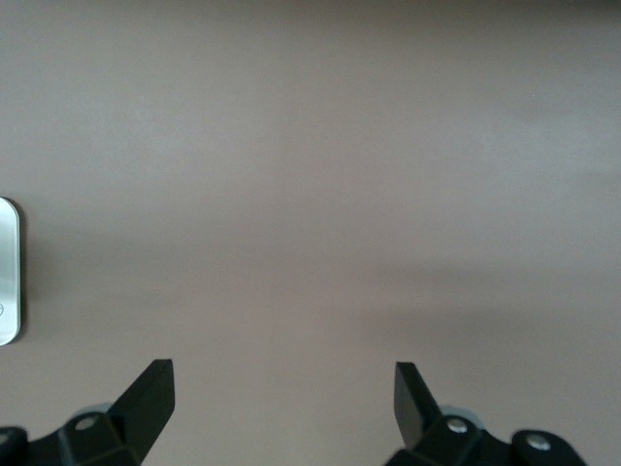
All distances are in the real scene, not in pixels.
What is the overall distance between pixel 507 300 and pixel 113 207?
1.954 ft

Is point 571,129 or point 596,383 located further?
point 596,383

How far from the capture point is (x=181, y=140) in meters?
0.52

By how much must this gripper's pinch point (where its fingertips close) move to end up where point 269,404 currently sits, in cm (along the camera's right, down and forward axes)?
(-5.7, 20.2, 41.2)

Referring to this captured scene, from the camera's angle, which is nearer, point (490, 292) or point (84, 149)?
point (84, 149)

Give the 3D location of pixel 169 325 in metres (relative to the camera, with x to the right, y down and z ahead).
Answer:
(-0.214, 0.136, 0.557)

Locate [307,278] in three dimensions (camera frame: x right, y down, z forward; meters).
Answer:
(-0.009, 0.064, 0.551)

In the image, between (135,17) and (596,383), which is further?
(596,383)

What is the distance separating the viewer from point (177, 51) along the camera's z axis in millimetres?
509

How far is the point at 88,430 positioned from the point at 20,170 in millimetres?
567

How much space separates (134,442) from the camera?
0.383 feet

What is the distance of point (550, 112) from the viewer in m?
0.53

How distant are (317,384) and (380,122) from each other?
0.40 metres

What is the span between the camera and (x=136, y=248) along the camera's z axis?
1.778ft

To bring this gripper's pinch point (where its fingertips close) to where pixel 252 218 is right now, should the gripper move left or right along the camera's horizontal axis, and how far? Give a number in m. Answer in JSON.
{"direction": "left", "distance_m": 0.075}

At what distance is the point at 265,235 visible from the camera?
54.2 cm

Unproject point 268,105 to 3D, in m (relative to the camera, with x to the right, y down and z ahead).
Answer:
(-0.062, -0.179, 0.520)

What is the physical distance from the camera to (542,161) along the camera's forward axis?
1.758ft

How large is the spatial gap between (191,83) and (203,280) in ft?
0.91

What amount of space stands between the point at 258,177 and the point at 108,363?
36.3cm

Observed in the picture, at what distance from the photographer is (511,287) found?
55.9 centimetres

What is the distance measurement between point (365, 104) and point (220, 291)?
339 mm

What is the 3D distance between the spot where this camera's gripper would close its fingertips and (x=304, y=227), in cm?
38.4

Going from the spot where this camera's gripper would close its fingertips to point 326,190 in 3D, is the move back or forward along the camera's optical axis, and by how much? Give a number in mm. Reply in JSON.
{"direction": "forward", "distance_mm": 372}

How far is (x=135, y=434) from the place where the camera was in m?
0.12
